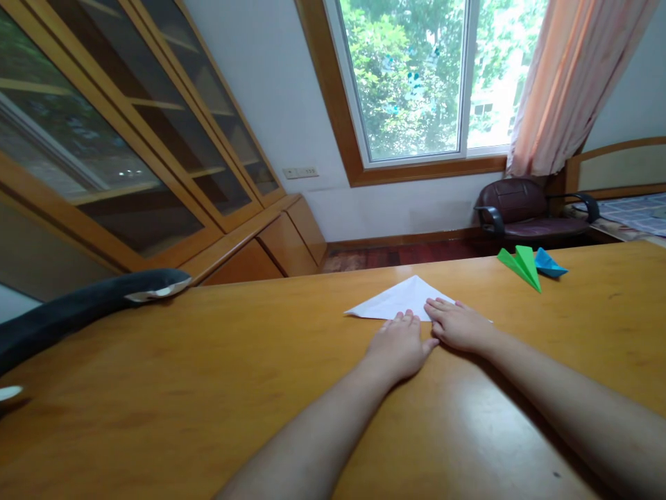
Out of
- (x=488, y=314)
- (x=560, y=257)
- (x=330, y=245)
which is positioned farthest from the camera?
(x=330, y=245)

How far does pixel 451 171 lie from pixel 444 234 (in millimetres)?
731

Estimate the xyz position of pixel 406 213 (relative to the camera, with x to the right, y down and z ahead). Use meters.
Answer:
(0.614, -0.405, 1.741)

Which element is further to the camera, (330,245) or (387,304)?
(330,245)

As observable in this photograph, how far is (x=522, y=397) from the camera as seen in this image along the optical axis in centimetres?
22.3

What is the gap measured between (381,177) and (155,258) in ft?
4.407

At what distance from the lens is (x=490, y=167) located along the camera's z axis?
4.447ft

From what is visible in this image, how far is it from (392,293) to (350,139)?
4.722ft

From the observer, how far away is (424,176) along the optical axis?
150.0 cm

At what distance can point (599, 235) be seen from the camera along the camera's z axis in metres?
0.920

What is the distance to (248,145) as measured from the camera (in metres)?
1.560

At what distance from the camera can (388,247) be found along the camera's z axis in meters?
1.942

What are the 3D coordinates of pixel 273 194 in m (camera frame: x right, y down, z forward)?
(-0.378, -0.498, 1.633)

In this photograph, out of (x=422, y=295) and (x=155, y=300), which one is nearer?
(x=422, y=295)

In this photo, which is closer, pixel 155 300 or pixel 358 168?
pixel 155 300

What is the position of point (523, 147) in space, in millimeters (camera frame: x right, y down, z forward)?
(1239, -910, 1156)

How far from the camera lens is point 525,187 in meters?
1.280

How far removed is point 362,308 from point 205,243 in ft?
2.777

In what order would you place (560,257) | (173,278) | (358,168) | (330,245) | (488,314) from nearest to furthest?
(488,314), (560,257), (173,278), (358,168), (330,245)

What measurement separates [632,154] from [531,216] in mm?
790

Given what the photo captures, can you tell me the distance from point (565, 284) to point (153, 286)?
99.1 centimetres

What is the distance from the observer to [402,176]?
1.508 m

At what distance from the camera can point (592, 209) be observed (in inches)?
35.97
